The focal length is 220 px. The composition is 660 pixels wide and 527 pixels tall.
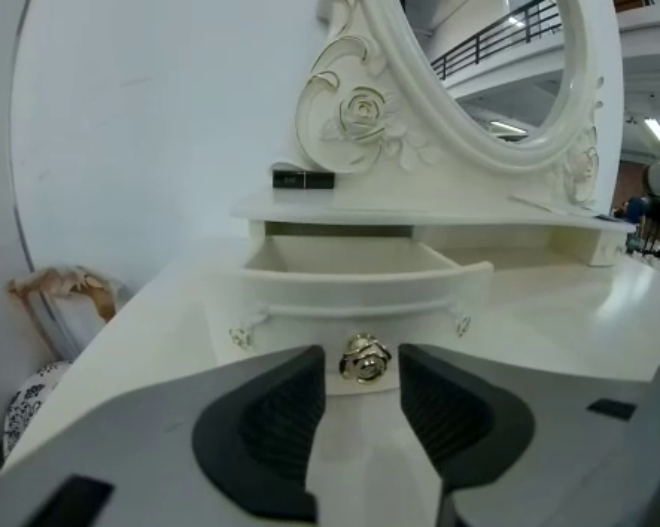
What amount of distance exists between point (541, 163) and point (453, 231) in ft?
0.713

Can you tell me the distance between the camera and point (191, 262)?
27.0 centimetres

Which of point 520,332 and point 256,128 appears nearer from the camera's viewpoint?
point 520,332

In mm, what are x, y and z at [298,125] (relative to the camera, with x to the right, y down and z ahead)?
(-41, -164, 239)

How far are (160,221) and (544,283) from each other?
1.881 ft

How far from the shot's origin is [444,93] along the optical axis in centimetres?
21.7

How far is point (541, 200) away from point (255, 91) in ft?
1.676

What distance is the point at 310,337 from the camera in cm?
11.0

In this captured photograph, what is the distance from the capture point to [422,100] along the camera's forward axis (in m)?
0.224

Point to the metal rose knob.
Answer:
(364,361)

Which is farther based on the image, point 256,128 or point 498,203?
point 498,203

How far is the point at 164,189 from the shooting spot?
28.7 centimetres

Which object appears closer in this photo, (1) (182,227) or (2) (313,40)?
(2) (313,40)

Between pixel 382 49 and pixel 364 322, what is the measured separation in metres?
0.305

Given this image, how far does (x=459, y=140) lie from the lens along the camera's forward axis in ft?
0.812

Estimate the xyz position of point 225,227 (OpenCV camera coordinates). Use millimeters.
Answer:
(-152, -50, 312)

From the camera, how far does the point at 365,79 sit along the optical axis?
0.219 metres

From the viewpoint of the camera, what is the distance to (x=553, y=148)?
25.2 cm
